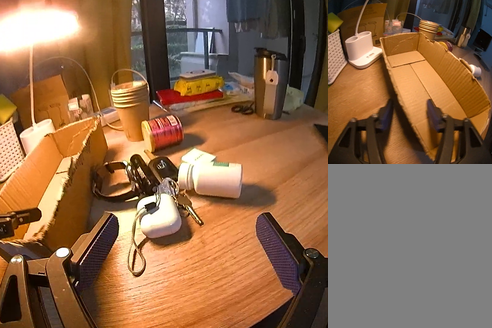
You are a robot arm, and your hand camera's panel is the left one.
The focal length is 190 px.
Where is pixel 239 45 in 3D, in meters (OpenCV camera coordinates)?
(0.864, -1.445, 1.784)

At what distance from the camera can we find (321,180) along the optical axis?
0.20 meters

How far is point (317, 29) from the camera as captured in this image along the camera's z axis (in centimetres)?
58.7

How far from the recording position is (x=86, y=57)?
0.43 meters

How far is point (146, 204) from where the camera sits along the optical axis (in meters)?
0.20

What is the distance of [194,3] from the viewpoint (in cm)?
187.5

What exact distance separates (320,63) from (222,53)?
5.005 ft

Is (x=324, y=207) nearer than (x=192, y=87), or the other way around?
(x=324, y=207)

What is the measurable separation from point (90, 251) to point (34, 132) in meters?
0.38

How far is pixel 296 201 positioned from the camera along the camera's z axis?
190 mm

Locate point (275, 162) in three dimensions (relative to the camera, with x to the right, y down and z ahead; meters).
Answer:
(0.177, -0.002, 0.258)

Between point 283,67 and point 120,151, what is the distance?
38.1 cm

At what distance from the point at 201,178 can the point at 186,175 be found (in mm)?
19

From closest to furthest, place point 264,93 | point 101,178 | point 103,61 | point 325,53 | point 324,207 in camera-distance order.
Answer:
1. point 324,207
2. point 101,178
3. point 264,93
4. point 103,61
5. point 325,53

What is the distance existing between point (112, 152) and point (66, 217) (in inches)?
8.36

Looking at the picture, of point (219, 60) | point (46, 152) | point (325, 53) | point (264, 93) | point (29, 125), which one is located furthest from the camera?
point (219, 60)

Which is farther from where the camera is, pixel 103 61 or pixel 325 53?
pixel 325 53

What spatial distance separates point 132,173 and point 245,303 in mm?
199

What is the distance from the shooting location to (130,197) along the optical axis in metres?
0.23

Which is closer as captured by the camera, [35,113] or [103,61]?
[35,113]

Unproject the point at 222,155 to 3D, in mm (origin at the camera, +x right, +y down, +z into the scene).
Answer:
(96, -13, 295)

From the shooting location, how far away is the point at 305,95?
0.87m

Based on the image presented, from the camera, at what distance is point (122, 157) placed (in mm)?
332
